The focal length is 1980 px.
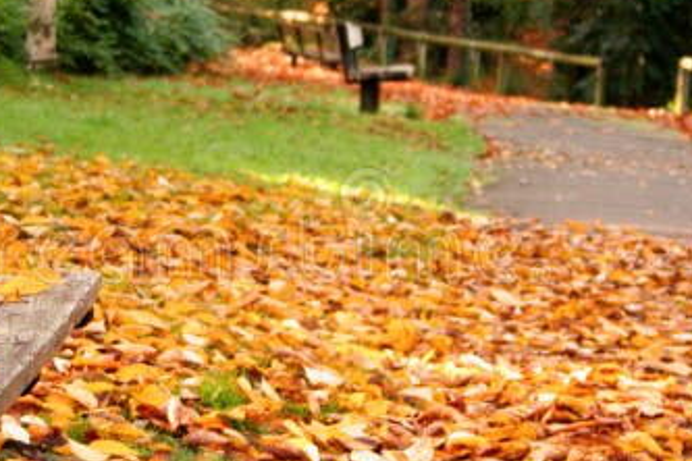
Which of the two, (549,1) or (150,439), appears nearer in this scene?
(150,439)

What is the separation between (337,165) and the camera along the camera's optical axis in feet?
48.3

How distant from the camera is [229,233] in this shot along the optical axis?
10.2m

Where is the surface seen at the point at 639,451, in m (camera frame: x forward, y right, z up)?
(6.62, 0.97, -0.73)

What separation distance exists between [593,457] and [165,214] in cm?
431

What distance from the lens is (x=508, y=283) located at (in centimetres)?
1028

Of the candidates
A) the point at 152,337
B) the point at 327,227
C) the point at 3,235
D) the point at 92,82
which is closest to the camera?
the point at 152,337

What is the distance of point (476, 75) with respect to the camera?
33602 millimetres

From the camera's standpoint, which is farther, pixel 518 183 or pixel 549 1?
pixel 549 1

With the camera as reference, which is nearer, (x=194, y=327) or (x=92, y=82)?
(x=194, y=327)

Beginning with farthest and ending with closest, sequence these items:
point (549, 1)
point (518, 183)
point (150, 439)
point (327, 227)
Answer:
point (549, 1)
point (518, 183)
point (327, 227)
point (150, 439)

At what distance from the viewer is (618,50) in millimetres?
30517

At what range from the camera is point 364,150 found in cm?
1636

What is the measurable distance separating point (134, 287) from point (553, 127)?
48.2 ft

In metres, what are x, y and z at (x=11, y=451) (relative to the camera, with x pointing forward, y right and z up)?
(5.77, -0.98, -0.65)

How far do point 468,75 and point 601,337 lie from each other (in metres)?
26.2

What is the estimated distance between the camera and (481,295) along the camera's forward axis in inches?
385

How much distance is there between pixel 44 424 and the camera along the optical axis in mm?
5965

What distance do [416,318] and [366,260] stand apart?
1.43 meters

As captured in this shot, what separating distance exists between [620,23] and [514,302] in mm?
21533

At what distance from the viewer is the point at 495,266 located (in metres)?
10.8

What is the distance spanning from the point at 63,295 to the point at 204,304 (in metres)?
2.93

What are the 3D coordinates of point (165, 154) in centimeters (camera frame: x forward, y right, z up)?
(1382, -127, 53)
